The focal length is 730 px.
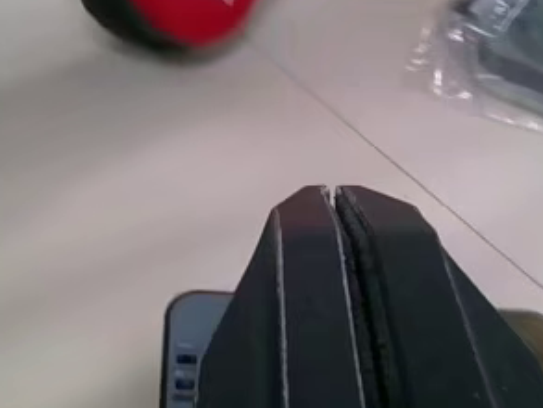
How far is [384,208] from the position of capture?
3.24 inches

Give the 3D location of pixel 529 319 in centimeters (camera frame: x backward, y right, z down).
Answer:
(-32.7, 11.2, 5.0)

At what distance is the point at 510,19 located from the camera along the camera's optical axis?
0.436 m

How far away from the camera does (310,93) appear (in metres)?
0.446

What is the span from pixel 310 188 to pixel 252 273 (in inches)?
0.76

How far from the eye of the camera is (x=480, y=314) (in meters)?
0.069

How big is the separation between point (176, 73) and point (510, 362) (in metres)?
0.390

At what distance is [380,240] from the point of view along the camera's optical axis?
0.075 meters

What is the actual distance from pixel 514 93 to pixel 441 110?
0.043m

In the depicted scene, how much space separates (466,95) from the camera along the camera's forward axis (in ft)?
1.483

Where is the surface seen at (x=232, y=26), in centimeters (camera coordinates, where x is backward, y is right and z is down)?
(-41.5, -2.2, -10.1)

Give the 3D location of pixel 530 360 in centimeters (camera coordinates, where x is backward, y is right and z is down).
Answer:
(-6.6, 2.3, 1.4)

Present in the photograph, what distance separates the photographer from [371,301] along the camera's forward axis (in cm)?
6.9

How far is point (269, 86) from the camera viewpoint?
0.445 m

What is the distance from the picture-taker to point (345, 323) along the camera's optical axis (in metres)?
0.066
